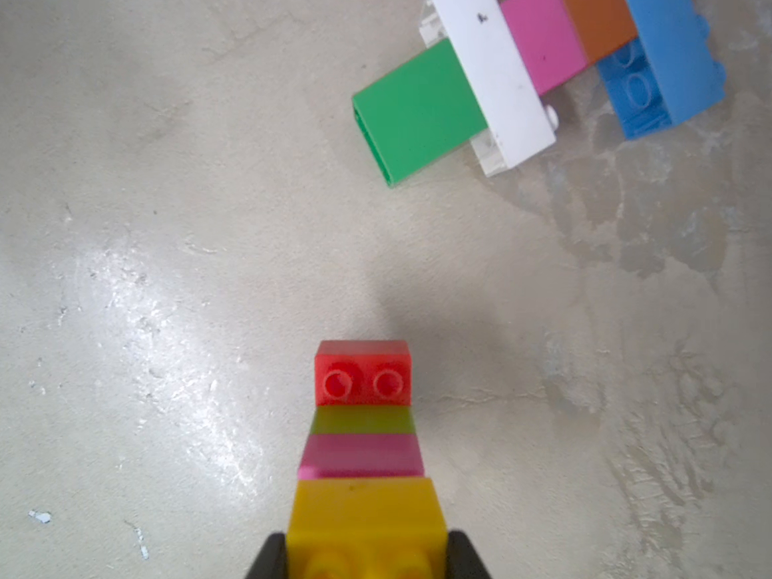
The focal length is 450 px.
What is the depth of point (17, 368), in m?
0.209
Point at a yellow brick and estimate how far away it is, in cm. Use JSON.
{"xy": [365, 528], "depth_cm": 8.6}
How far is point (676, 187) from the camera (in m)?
0.197
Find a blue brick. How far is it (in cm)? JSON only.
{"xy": [680, 65], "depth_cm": 15.8}
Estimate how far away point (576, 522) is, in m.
0.224
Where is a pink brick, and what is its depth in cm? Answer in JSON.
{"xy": [538, 20], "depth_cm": 15.5}
